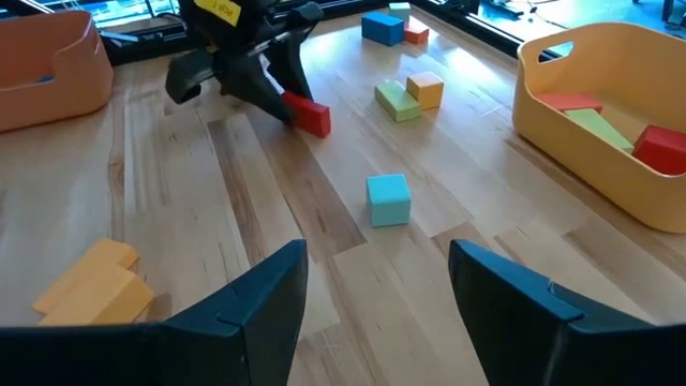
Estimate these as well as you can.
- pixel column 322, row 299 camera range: 0.235 metres
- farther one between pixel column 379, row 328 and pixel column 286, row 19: pixel column 286, row 19
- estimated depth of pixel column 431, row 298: 0.232 metres
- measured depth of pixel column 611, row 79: 0.367 metres
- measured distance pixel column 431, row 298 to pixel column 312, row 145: 0.194 metres
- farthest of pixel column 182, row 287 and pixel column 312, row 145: pixel column 312, row 145
